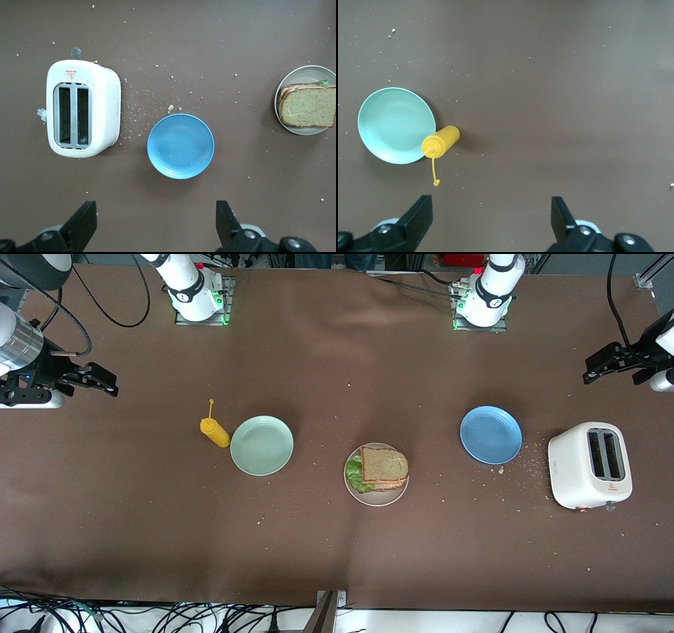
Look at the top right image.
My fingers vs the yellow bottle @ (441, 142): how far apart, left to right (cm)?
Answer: left: 11.8cm
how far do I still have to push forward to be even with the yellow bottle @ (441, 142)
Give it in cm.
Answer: about 24.1cm
